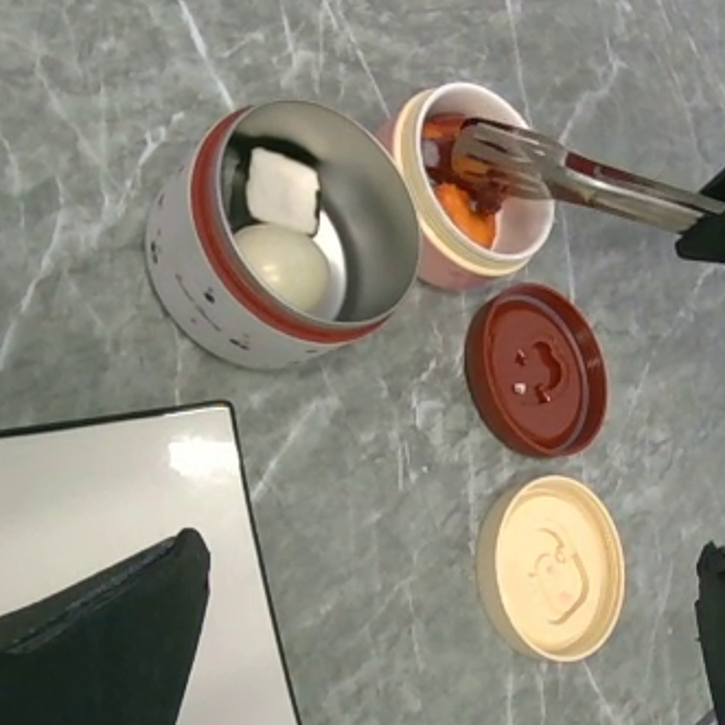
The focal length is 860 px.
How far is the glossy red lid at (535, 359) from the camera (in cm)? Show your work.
True span ≈ 11.8 cm
Endpoints: (535, 285), (535, 454)
Span in the image = 454 - 285 = 169 px
Distance from the camera = focal length * true span / span in the image = 860 * 11.8 / 169 = 60.0 cm
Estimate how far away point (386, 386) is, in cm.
49.9
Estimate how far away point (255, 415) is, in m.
0.441
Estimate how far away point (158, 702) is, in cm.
12.8
